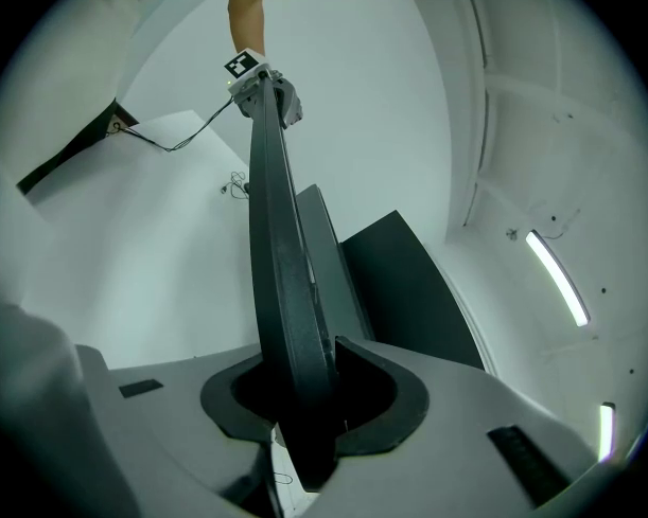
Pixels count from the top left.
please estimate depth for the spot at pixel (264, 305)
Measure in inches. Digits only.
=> 3.1
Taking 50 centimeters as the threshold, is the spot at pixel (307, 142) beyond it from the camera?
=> yes
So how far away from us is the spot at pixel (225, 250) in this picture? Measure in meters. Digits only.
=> 0.395
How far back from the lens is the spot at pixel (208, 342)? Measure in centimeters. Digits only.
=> 25.4
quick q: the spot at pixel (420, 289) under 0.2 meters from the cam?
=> no
